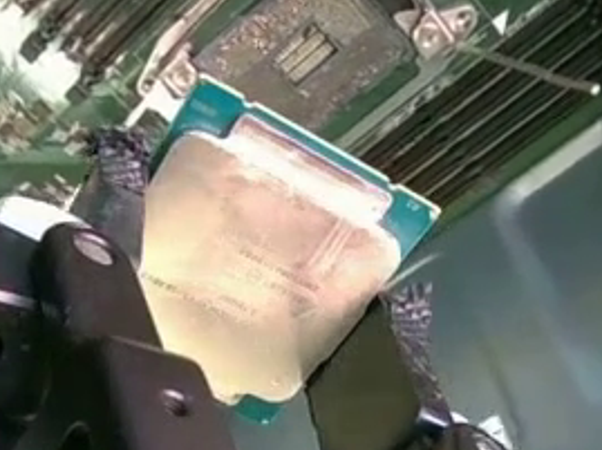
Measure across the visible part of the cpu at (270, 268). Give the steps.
True size ~ 4.2 cm
Edges: (144, 193), (358, 320)
Apparent size = sqrt((358 - 144)**2 + (320 - 193)**2) = 249 px
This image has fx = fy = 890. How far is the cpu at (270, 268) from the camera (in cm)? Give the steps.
Depth = focal length * true size / apparent size = 890 * 4.2 / 249 = 15.0 cm
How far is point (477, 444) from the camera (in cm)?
12.2
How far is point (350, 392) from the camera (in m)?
0.146
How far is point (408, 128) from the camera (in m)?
0.319
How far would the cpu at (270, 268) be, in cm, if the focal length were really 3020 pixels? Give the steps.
Depth = focal length * true size / apparent size = 3020 * 4.2 / 249 = 50.9 cm
